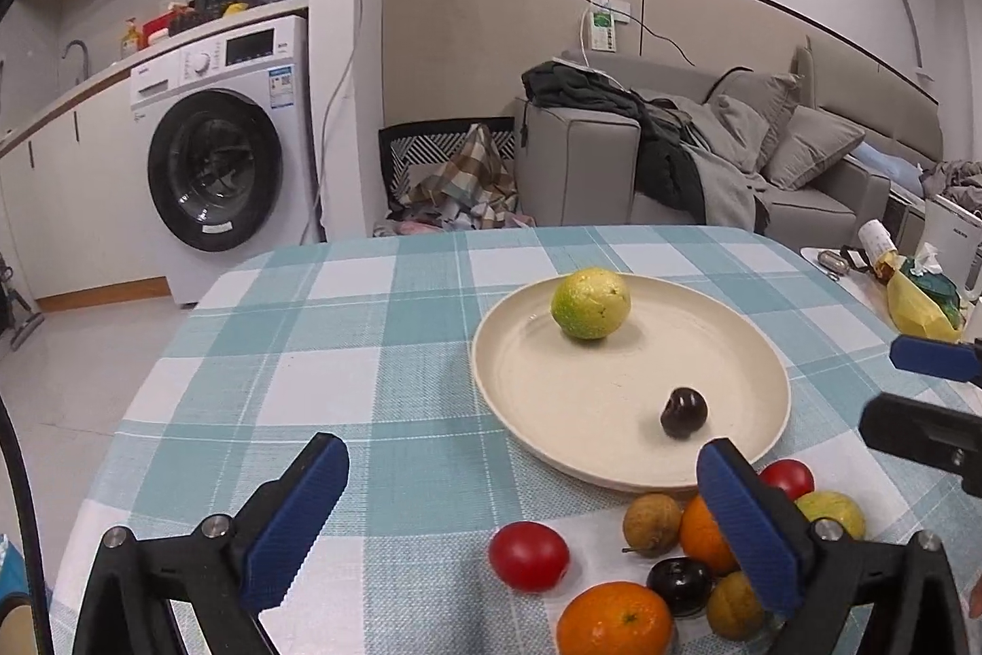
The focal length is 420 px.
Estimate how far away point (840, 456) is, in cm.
19.5
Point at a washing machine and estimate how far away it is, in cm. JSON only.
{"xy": [221, 109], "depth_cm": 79.5}
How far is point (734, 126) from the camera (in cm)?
112.4
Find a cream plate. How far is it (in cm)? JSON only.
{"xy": [584, 407], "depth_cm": 23.3}
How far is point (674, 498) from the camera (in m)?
0.172
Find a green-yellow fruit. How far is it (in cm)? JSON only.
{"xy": [591, 303], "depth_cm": 26.7}
